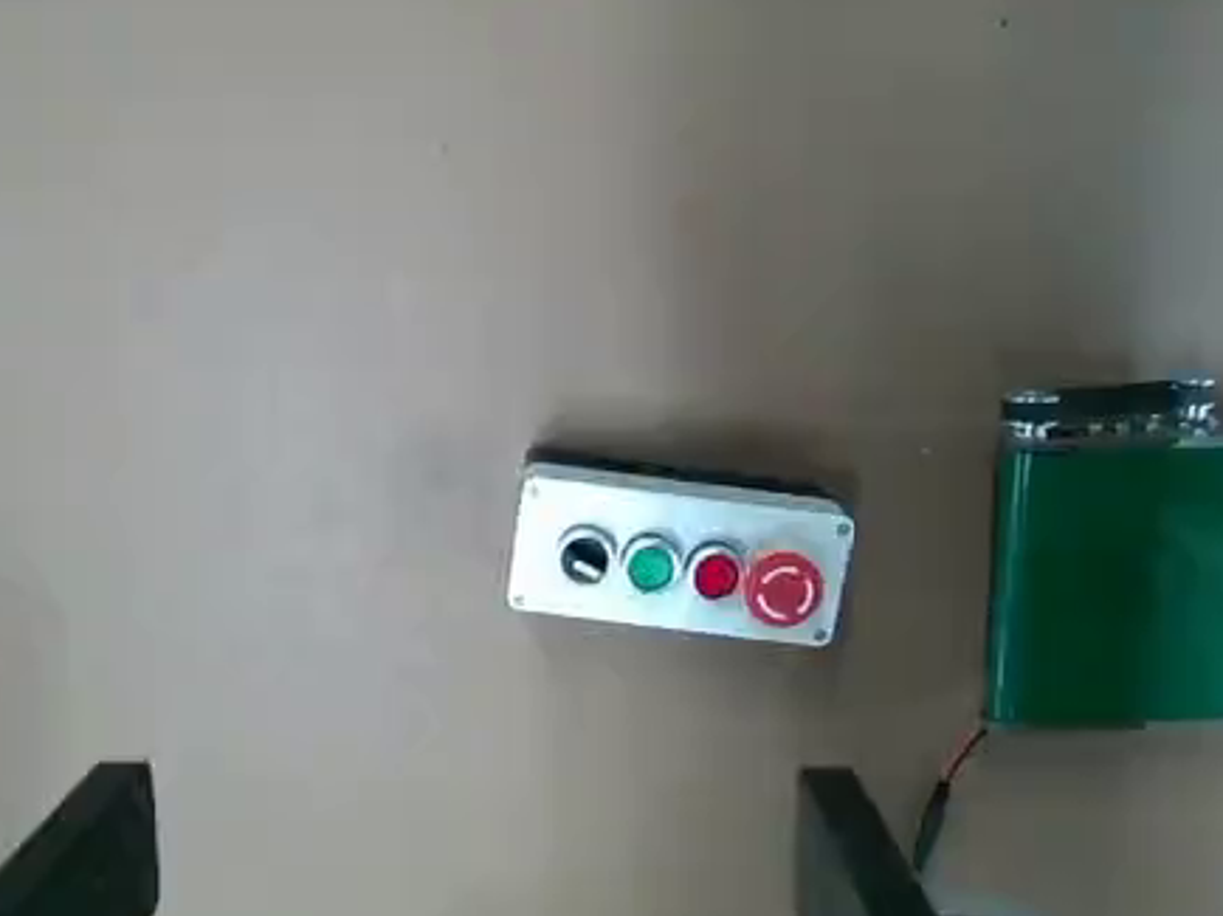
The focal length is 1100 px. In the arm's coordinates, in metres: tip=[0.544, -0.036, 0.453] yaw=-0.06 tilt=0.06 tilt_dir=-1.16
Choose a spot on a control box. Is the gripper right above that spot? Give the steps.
Control box: pixel (635, 548)
Where the gripper would land: (519, 373)
Gap right in the picture ~ 0.058 m
Gap up in the picture ~ -0.080 m
Picture right, in the arm's axes = (cos(yaw), sin(yaw)) = (cos(-0.06), sin(-0.06)) = (0.998, -0.060)
Picture up, in the arm's axes = (-sin(yaw), cos(yaw)) = (0.060, 0.998)
Move = gap right * picture right + gap up * picture up = 0.058 * (0.998, -0.060) + (-0.080) * (0.060, 0.998) = (0.053, -0.083) m
Goal = tip + move = (0.544, -0.036) + (0.053, -0.083) = (0.597, -0.119) m
Length of the move = sqrt(0.053**2 + (-0.083)**2) = 0.098 m
Lined up (within 0.02 m)? 0.098 >= 0.02, so no
